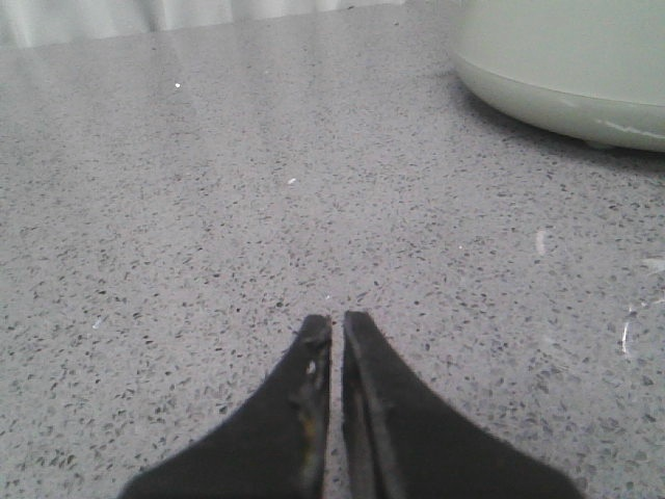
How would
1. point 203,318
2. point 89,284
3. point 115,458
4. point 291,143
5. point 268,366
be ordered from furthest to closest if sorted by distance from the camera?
point 291,143, point 89,284, point 203,318, point 268,366, point 115,458

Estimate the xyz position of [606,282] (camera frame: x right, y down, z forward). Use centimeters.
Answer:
(10.2, 2.0, 19.2)

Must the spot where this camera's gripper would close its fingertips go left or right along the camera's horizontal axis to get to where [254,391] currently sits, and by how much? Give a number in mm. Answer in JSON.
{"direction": "left", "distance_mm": 25}

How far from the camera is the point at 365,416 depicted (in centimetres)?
8.0

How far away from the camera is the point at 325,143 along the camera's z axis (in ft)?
1.025

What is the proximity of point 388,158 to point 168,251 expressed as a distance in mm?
129

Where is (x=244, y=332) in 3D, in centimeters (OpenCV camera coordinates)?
(-3.3, 3.8, 18.8)

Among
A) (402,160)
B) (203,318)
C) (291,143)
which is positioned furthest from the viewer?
(291,143)

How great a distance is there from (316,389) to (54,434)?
0.399 ft

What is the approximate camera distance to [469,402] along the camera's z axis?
15.6 cm

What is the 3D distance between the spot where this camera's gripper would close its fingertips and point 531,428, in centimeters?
6.9

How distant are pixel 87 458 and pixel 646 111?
251 mm

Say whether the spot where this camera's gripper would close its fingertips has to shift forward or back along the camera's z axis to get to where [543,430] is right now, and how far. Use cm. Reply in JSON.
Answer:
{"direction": "forward", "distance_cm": 3.0}

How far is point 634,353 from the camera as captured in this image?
0.540 ft

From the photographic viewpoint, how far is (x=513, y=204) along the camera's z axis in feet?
0.786

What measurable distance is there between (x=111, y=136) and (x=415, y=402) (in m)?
0.329

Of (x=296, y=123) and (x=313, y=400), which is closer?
(x=313, y=400)

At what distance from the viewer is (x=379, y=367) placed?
3.58 inches

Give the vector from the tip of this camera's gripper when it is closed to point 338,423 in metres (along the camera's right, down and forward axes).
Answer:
(0.001, -0.006, -0.046)

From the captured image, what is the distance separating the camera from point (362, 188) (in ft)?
0.868

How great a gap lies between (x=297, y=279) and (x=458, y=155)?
5.03 inches

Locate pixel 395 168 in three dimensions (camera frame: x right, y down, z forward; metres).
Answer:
(0.034, -0.033, 0.279)

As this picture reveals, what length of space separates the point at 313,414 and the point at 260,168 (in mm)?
232

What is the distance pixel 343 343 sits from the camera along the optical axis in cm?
10.2

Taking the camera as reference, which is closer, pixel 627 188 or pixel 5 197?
pixel 627 188

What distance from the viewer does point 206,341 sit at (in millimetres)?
186

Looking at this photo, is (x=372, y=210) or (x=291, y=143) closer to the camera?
(x=372, y=210)
